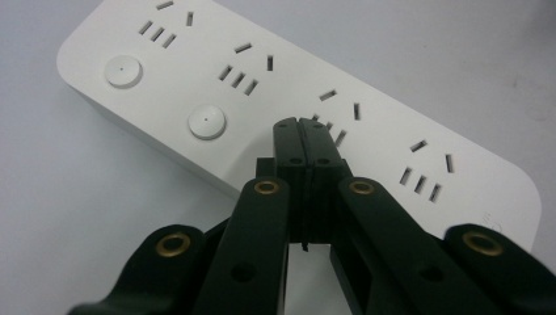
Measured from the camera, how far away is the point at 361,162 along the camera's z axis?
111 mm

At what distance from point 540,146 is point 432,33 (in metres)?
0.085

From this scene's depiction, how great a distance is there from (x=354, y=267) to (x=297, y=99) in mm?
70

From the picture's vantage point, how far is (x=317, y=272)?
12.8 centimetres

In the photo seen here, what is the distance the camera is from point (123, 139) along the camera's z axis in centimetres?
14.1

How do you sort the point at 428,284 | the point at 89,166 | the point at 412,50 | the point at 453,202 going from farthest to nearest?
1. the point at 412,50
2. the point at 89,166
3. the point at 453,202
4. the point at 428,284

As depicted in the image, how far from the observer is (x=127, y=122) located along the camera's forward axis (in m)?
0.114

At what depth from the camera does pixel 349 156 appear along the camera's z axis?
11.2 cm

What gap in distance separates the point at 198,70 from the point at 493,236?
11.3 cm

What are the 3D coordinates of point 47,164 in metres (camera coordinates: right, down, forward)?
(-0.111, 0.003, 0.135)

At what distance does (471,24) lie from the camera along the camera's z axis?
171 mm

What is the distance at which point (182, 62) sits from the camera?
120 mm

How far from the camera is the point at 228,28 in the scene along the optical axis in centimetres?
12.6

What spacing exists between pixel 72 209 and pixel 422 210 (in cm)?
15.2

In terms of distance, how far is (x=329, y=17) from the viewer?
16.7 cm

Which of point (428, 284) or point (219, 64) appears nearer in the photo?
point (428, 284)

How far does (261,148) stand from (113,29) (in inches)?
3.32

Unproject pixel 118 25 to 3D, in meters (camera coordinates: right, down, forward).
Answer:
(-0.070, -0.058, 0.123)

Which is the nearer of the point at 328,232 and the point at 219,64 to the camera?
the point at 328,232

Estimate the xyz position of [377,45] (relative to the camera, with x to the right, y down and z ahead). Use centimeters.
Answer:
(5.7, -6.5, 16.4)

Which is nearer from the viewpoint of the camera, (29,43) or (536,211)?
(536,211)

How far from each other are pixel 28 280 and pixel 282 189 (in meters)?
0.126

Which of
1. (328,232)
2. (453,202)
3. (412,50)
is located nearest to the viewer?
(328,232)
